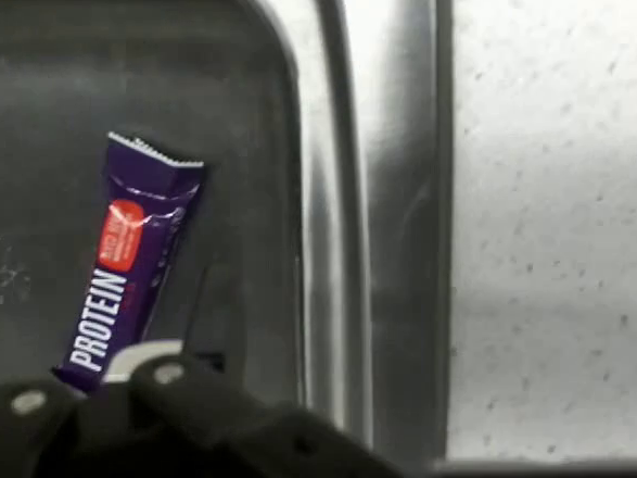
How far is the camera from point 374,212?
26.5 centimetres

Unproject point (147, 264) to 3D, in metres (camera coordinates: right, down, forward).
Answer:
(-0.088, 0.013, 0.404)

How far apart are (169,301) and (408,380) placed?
0.600ft

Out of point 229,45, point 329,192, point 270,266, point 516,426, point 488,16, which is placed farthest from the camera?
point 270,266

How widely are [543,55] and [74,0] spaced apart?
230 mm

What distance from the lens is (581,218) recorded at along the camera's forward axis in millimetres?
261

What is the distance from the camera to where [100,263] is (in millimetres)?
406

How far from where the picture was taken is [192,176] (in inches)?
15.54

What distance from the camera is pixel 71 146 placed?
40.3 cm

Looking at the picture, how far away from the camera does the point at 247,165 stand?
39.5cm

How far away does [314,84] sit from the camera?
0.256 meters

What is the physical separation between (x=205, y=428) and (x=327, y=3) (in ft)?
0.573

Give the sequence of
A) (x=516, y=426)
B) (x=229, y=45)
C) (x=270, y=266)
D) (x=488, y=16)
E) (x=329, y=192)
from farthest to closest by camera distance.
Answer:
(x=270, y=266) > (x=229, y=45) > (x=516, y=426) > (x=329, y=192) > (x=488, y=16)

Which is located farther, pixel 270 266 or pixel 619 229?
pixel 270 266

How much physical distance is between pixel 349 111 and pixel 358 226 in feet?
0.128

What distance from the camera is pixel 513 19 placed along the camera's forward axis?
24.3 cm

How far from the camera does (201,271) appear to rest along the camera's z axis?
41.9 cm

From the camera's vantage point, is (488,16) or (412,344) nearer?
(488,16)

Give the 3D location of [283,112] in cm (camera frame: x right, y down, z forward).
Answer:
(-1.2, -4.4, 27.4)

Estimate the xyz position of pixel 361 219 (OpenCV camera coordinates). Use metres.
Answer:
(0.015, -0.007, 0.267)

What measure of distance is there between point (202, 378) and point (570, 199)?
0.589 feet

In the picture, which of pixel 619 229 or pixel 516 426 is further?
pixel 516 426

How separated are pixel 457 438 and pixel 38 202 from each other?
251 millimetres
